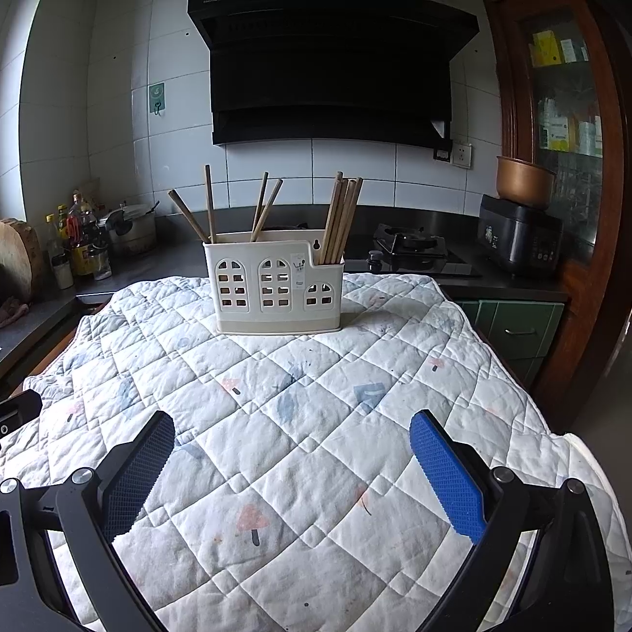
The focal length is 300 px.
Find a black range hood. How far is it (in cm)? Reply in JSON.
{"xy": [297, 93], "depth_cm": 79.8}
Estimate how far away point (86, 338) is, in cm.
46.1
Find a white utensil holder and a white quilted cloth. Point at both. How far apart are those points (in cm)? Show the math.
White utensil holder: pixel (267, 284), depth ≈ 41.2 cm
White quilted cloth: pixel (291, 455), depth ≈ 26.4 cm
Difference in the image plane ≈ 18.4 cm
Depth difference = 41.2 - 26.4 = 14.8 cm
Straight-line distance = sqrt(difference in the image plane^2 + depth difference^2) = sqrt(18.4^2 + 14.8^2) = 23.6 cm
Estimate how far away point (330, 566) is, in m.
0.17
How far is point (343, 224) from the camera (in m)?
0.34
